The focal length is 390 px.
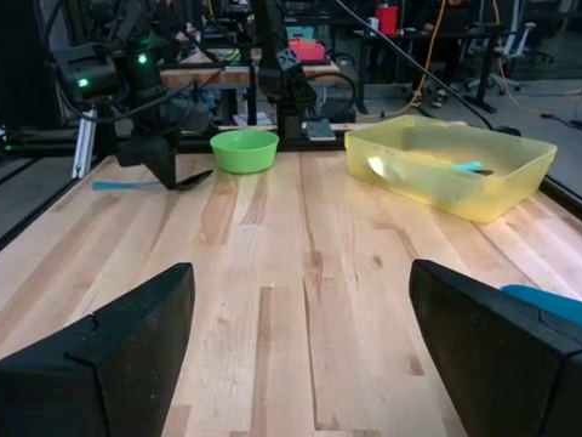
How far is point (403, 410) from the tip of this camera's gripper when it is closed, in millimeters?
221

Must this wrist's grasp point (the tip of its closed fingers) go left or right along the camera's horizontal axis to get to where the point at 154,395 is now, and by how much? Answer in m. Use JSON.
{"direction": "left", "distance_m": 0.033}

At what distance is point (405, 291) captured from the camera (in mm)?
395

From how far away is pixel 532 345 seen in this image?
7.1 cm

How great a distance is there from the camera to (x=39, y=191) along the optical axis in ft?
8.601

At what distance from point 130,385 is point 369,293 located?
0.345m

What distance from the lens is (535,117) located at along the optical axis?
3.838m

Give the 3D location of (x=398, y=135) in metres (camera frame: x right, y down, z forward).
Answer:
(0.192, -0.150, 0.718)

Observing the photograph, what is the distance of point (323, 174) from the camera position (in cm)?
66.4

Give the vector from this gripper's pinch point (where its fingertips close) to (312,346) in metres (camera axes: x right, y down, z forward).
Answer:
(0.012, 0.090, 0.224)

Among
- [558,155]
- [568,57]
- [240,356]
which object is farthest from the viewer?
[568,57]

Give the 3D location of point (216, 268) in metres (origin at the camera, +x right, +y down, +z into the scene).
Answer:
(-0.082, 0.055, 0.428)

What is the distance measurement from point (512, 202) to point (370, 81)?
13.935ft

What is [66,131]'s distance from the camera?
78.7cm

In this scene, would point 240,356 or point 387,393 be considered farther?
point 240,356

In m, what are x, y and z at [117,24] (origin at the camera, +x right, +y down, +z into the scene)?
(-0.209, -0.232, 0.460)

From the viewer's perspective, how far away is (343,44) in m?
4.193

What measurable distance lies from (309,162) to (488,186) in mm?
314

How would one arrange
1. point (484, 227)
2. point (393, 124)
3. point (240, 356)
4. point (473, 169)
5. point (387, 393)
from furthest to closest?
point (393, 124) > point (473, 169) > point (484, 227) > point (240, 356) > point (387, 393)

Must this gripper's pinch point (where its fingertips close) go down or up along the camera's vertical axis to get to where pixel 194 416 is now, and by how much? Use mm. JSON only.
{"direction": "down", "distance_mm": 122}

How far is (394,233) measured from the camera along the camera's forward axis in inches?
19.35

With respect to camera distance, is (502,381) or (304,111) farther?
(304,111)

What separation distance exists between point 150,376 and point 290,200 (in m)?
0.503

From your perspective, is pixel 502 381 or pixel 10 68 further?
pixel 10 68

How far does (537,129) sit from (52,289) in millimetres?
4014

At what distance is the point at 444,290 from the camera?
9.9 centimetres

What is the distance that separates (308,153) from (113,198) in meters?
0.357
